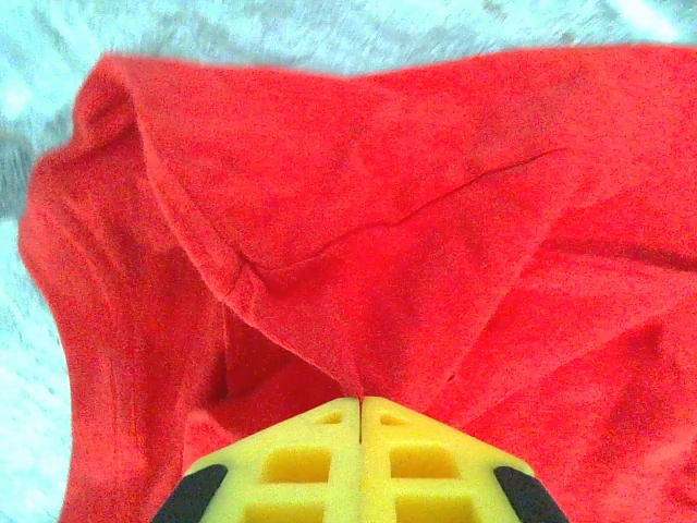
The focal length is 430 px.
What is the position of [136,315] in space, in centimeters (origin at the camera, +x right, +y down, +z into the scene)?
(-8.2, 2.0, 16.0)

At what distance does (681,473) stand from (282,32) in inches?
9.07

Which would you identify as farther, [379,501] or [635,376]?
[635,376]

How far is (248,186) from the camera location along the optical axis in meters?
0.157

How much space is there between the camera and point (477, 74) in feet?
0.559

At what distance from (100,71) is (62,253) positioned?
0.223 feet

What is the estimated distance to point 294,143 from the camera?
16.0 centimetres

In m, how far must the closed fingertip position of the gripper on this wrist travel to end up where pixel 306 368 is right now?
0.061

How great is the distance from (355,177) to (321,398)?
3.18 inches

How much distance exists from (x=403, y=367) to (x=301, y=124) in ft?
0.317

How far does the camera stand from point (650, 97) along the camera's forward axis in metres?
0.169

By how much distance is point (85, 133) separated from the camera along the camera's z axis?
0.513 feet

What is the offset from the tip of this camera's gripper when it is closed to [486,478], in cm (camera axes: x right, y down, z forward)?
(1.7, -0.4, -3.3)

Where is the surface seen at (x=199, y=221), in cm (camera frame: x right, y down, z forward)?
(-5.5, -1.4, 15.2)

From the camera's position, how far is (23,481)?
0.163m

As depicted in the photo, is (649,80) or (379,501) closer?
(379,501)

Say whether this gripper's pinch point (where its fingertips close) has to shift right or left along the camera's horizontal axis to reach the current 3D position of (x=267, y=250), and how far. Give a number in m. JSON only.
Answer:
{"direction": "left", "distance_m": 0.033}

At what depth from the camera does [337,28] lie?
174mm

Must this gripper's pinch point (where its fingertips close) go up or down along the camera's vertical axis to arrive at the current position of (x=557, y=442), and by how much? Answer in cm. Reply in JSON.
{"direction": "down", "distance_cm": 3.3}

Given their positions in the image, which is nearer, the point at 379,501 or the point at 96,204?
the point at 379,501

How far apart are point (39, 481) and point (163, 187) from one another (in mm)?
123

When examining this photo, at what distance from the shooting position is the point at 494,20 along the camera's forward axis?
0.577 ft

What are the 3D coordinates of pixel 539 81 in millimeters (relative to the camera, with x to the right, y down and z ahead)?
(74, -72, 169)

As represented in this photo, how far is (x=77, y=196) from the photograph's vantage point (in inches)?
6.12

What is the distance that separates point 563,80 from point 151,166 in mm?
161
